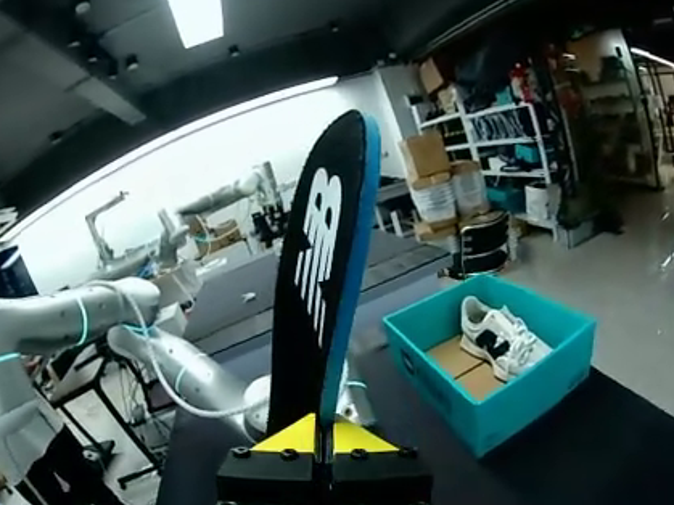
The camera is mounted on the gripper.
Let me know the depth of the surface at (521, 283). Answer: 95.4 inches
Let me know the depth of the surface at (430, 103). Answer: 181.0 inches
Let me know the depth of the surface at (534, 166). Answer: 117.2 inches
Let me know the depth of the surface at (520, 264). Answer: 108.2 inches
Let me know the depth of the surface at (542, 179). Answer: 117.7 inches
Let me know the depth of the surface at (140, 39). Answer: 102.7 inches
